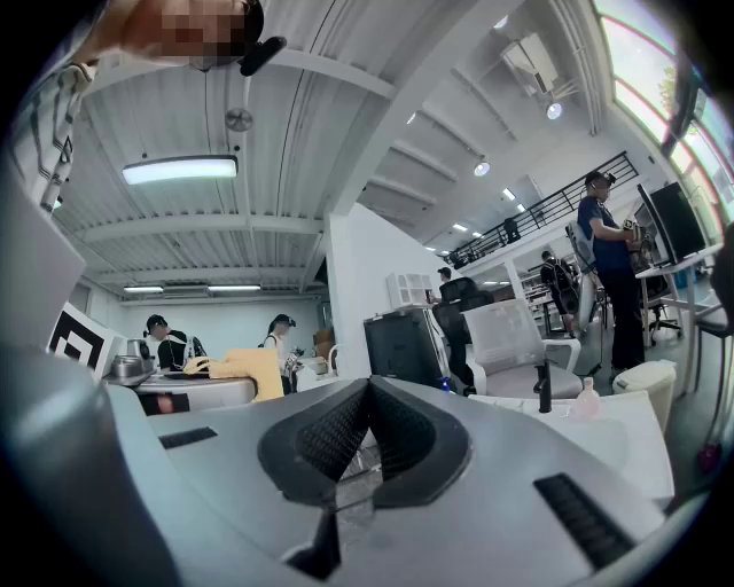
Question: Can you tell how far the spot at pixel [470, 334] is from the camera? (Unit: meters) Leave out the unit.
Answer: 1.0

Question: Find the distance between the spot at pixel [283, 295] and the camera. (Unit: meters) Leave out the unit.
Answer: 4.2

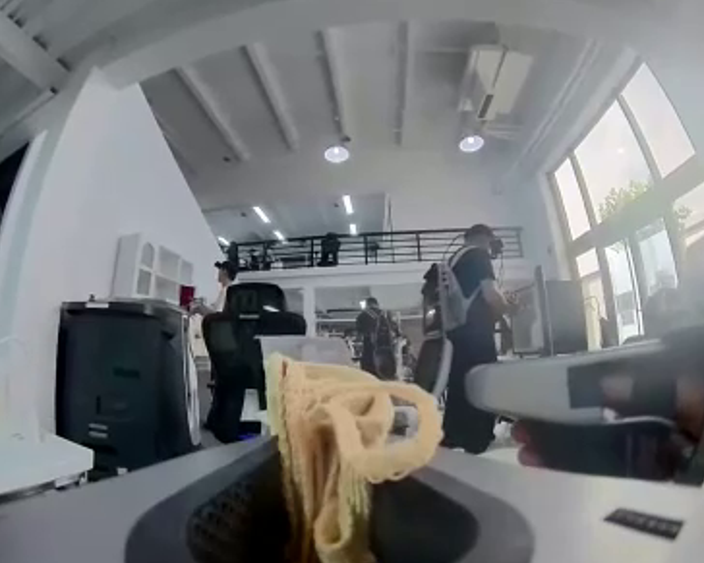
Question: Can you tell how far the spot at pixel [565, 331] is from the camera? (Unit: meters) Leave out the unit.
Answer: 1.4

Question: Find the distance between the spot at pixel [294, 269] and the camera. (Unit: meters) Leave out the unit.
Answer: 6.4

